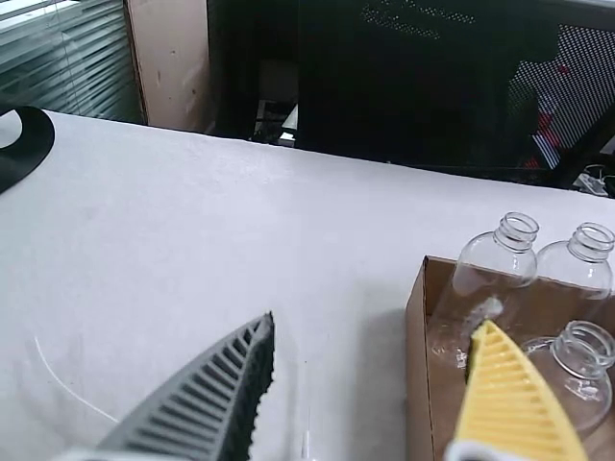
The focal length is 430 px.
Input: Camera-to-spot at (407, 98) range in millimeters? Answer in JSON.
Output: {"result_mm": 662}
Input: Estimate the distance that separates the spot at (261, 437) and the spot at (369, 403). Give it in millimeters. Answer in JSON.
Output: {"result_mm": 79}
Input: What's the distance from my viewpoint to the spot at (585, 371) in millimeters? Answer in JSON.
Output: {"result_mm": 272}
Input: Find which of the spot at (91, 217) and the spot at (90, 133) lies farther from the camera. Answer in JSON.
Output: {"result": "spot at (90, 133)"}
Input: Please estimate how far the spot at (90, 133) lies from the spot at (407, 98). Give it in millimeters. Answer in JSON.
Output: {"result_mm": 454}
Input: Give the depth of the spot at (206, 209) relative to the camera. Give it in millimeters. Answer in JSON.
Output: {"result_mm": 469}
Input: distance from camera to the spot at (261, 437) in millimeters? Answer in JSON.
Output: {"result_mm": 281}
